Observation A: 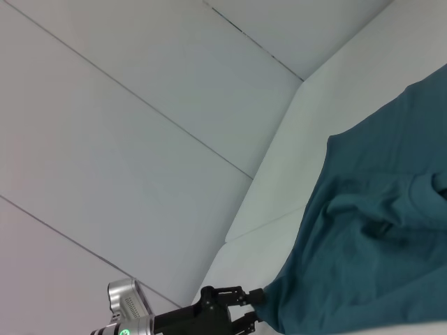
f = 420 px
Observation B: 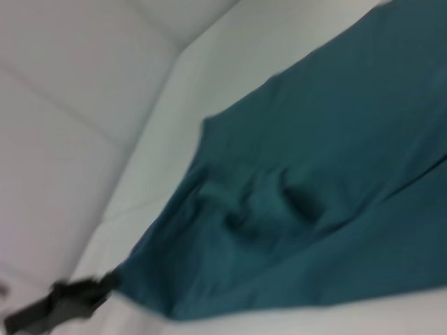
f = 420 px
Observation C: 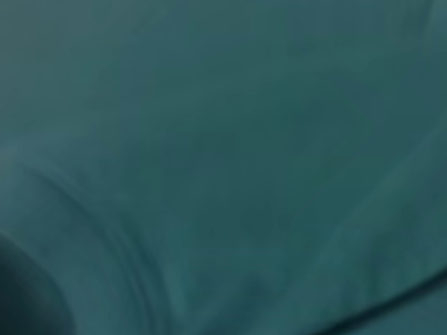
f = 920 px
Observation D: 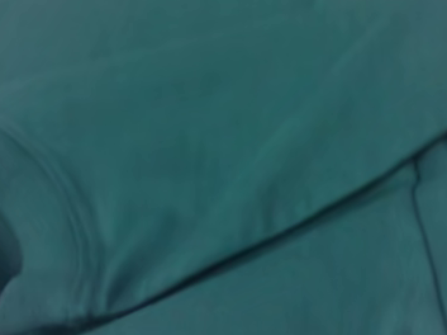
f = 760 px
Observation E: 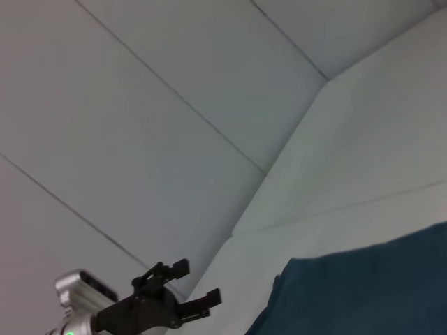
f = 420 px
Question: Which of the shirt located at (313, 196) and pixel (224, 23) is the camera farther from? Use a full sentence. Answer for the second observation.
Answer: Of the shirt located at (313, 196) and pixel (224, 23), the one sitting further away is pixel (224, 23).

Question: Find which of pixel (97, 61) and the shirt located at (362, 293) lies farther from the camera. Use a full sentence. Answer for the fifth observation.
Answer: Between pixel (97, 61) and the shirt located at (362, 293), the object deeper in the scene is pixel (97, 61).

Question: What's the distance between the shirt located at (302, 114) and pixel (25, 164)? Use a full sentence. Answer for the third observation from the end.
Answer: A string stretched from the shirt located at (302, 114) to pixel (25, 164) would measure 0.101 metres.

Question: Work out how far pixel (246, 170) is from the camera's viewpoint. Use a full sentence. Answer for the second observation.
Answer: The z-distance from the camera to pixel (246, 170) is 0.601 metres.

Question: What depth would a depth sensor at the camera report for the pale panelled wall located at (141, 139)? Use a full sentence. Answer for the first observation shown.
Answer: From the look of it, the pale panelled wall located at (141, 139) is 1.058 metres from the camera.

